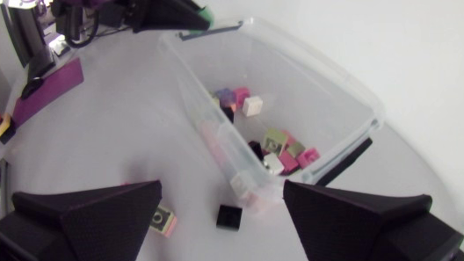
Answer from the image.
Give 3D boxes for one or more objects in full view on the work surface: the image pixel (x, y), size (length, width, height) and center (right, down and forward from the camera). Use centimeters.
1. green toy block: [275, 141], [3.5, 2.4, 6.3], [6.6, 2.9, 32.1] cm

